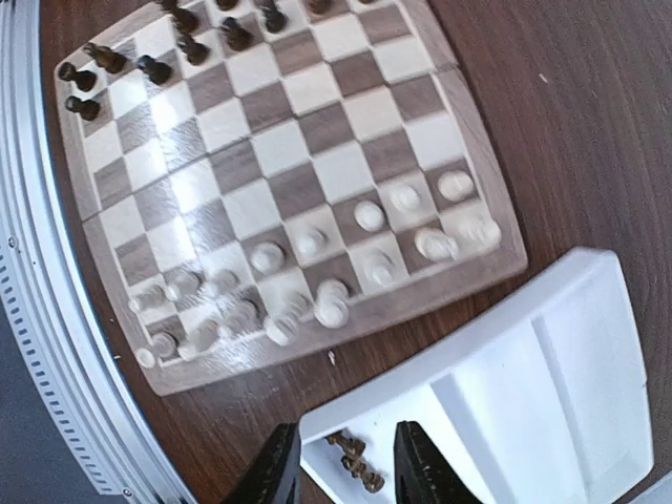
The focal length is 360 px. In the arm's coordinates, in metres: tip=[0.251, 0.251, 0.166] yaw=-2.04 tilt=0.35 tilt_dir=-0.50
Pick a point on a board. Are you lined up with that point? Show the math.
Board: at (263, 144)
Where the gripper would land: (344, 323)
Gap right in the image ~ -0.048 m
Gap up in the image ~ 0.113 m
Image right, in the arm's axes = (cos(yaw), sin(yaw)) = (cos(-2.04), sin(-2.04)) = (-0.452, -0.892)
Image up, in the arm's axes = (-sin(yaw), cos(yaw)) = (0.892, -0.452)
Move = gap right * image right + gap up * image up = -0.048 * (-0.452, -0.892) + 0.113 * (0.892, -0.452) = (0.122, -0.008) m
Target = tip + move = (0.251, 0.251) + (0.122, -0.008) = (0.373, 0.243) m
Distance to move = sqrt(0.122**2 + (-0.008)**2) = 0.122 m
Lined up (within 0.02 m)? 0.122 >= 0.02, so no
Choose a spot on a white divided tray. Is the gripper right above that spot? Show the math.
White divided tray: at (528, 398)
Where the gripper would land: (344, 323)
Gap right in the image ~ 0.151 m
Gap up in the image ~ -0.081 m
Image right, in the arm's axes = (cos(yaw), sin(yaw)) = (cos(-2.04), sin(-2.04)) = (-0.452, -0.892)
Image up, in the arm's axes = (-sin(yaw), cos(yaw)) = (0.892, -0.452)
Move = gap right * image right + gap up * image up = 0.151 * (-0.452, -0.892) + (-0.081) * (0.892, -0.452) = (-0.141, -0.098) m
Target = tip + move = (0.251, 0.251) + (-0.141, -0.098) = (0.110, 0.153) m
Distance to move = sqrt((-0.141)**2 + (-0.098)**2) = 0.172 m
Lined up (within 0.02 m)? 0.172 >= 0.02, so no
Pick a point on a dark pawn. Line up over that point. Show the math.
Dark pawn: at (87, 109)
Where the gripper would land: (344, 323)
Gap right in the image ~ -0.182 m
Gap up in the image ~ 0.152 m
Image right, in the arm's axes = (cos(yaw), sin(yaw)) = (cos(-2.04), sin(-2.04)) = (-0.452, -0.892)
Image up, in the arm's axes = (-sin(yaw), cos(yaw)) = (0.892, -0.452)
Move = gap right * image right + gap up * image up = -0.182 * (-0.452, -0.892) + 0.152 * (0.892, -0.452) = (0.218, 0.094) m
Target = tip + move = (0.251, 0.251) + (0.218, 0.094) = (0.469, 0.345) m
Distance to move = sqrt(0.218**2 + 0.094**2) = 0.237 m
Lined up before moving (within 0.02 m)? 0.237 >= 0.02, so no
